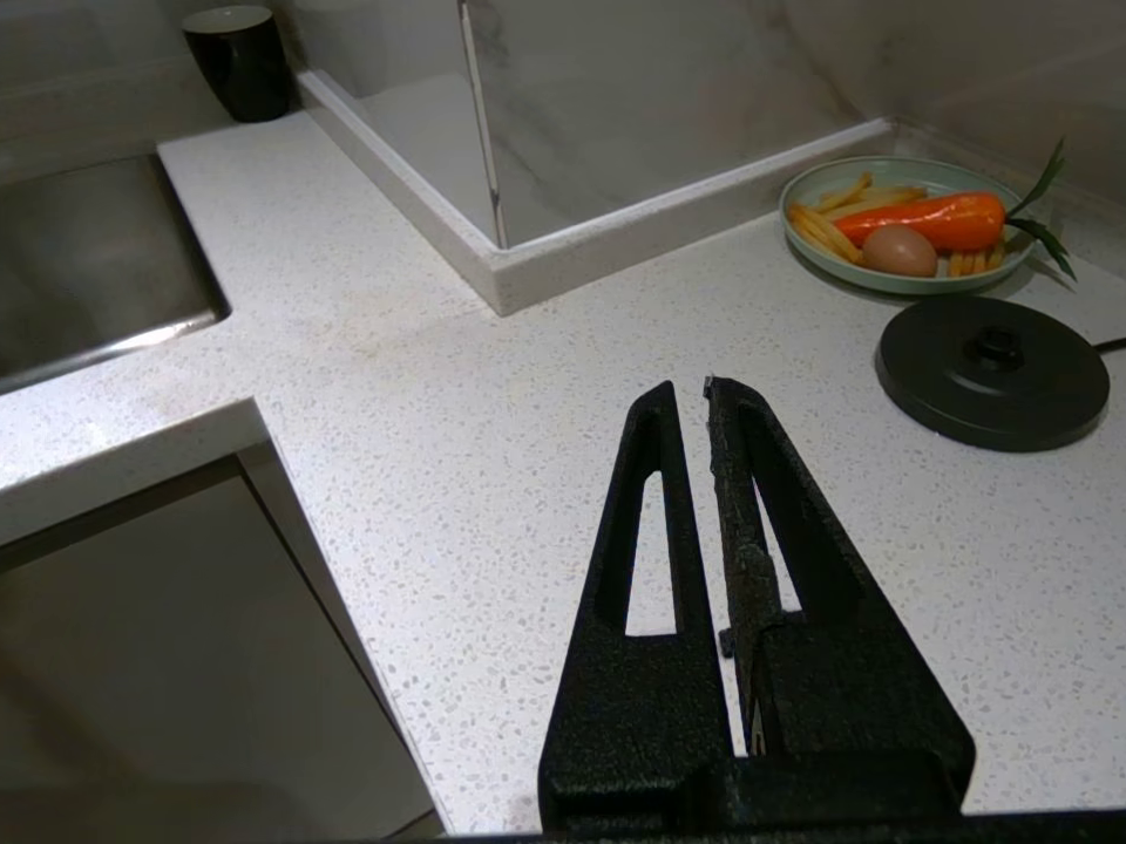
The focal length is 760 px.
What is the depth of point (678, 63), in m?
0.528
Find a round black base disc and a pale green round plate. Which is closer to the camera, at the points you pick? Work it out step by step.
Round black base disc: pixel (994, 373), depth ≈ 47.0 cm
Pale green round plate: pixel (806, 185), depth ≈ 63.7 cm
Comparison: 47.0 < 63.7
Answer: round black base disc
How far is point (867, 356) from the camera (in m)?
0.504
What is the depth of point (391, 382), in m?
0.501
